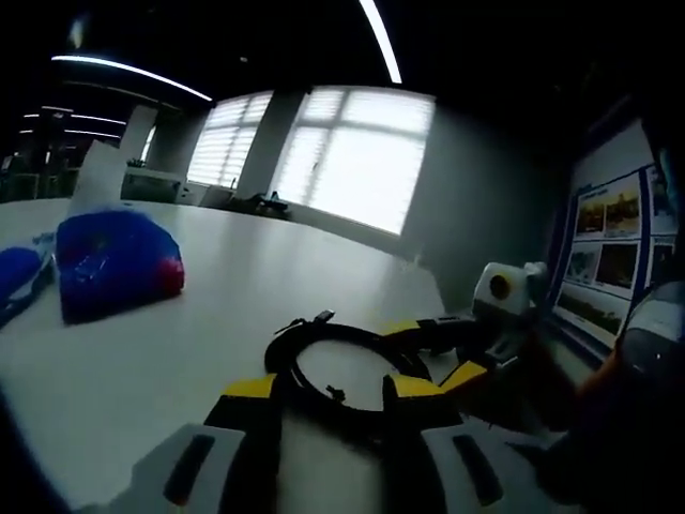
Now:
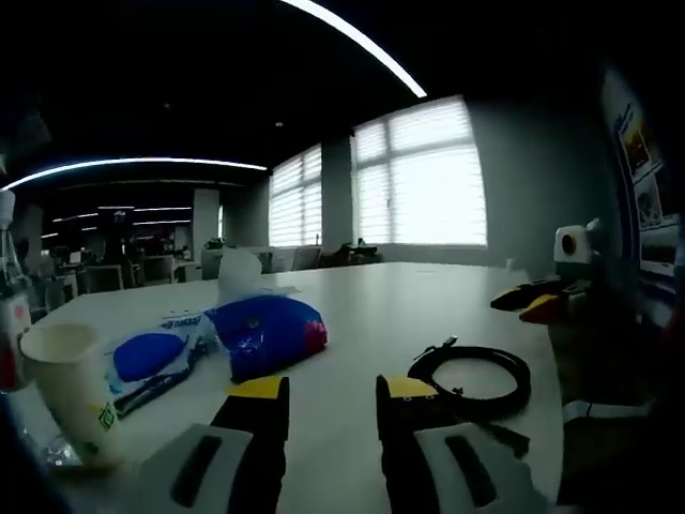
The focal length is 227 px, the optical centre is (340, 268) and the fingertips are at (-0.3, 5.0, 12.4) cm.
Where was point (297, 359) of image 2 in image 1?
[141, 301]
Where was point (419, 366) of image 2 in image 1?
[279, 345]
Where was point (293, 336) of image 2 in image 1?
[142, 271]
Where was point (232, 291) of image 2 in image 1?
[89, 200]
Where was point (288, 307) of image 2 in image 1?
[145, 232]
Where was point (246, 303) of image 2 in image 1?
[99, 217]
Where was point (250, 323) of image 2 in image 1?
[96, 244]
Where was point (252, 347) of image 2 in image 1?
[86, 275]
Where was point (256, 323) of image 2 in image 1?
[101, 244]
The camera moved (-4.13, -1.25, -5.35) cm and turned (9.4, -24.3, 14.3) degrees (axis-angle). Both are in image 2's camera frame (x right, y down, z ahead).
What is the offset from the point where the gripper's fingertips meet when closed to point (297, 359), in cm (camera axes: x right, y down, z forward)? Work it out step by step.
Same point in image 1: (141, 301)
Lens distortion: too large to triangulate
Depth by eye ≈ 24.8 cm
Right of the camera ≈ -5.0 cm
Down from the camera ≈ 10.6 cm
Offset = (right, down, depth) − fingertips = (-5.0, 10.6, 24.8) − (-0.3, 5.0, 12.4) = (-4.7, 5.6, 12.4) cm
Would the fingertips close on that exact spot? no
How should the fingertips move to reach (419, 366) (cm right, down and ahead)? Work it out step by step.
Same point in image 1: (279, 345)
Lens distortion: too large to triangulate
Depth by eye ≈ 20.5 cm
Right of the camera ≈ 8.0 cm
Down from the camera ≈ 9.9 cm
Offset = (right, down, depth) − fingertips = (8.0, 9.9, 20.5) − (-0.3, 5.0, 12.4) = (8.3, 4.9, 8.1) cm
Would the fingertips close on that exact spot? no
